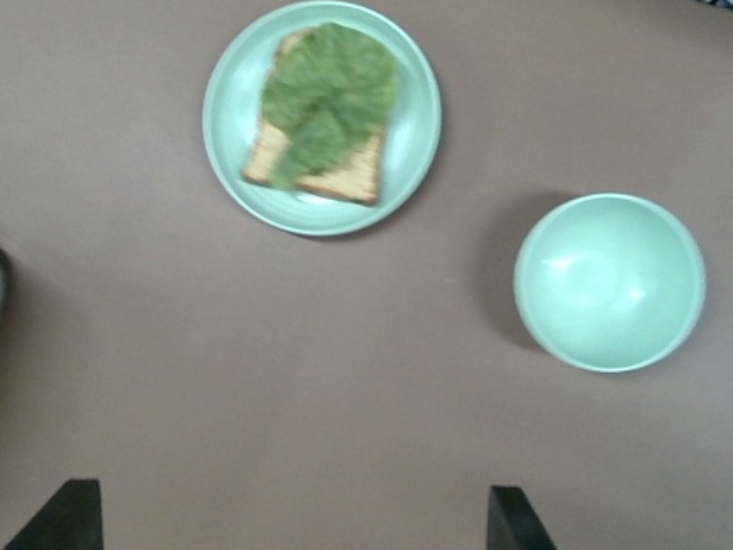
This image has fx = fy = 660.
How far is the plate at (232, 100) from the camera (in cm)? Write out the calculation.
Real span ≈ 20.1 cm
Edge pixels: (203, 117), (440, 117)
Span in pixels = 440 - 203 = 237 px
Distance from the camera = focal length * real span / span in pixels = 660 * 20.1 / 237 = 56.0 cm
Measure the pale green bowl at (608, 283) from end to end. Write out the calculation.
Real span ≈ 13.8 cm
Edge pixels: (515, 282), (705, 282)
Span in pixels = 705 - 515 = 190 px
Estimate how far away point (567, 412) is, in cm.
54.7
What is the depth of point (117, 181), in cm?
59.7
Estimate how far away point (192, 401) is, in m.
0.58
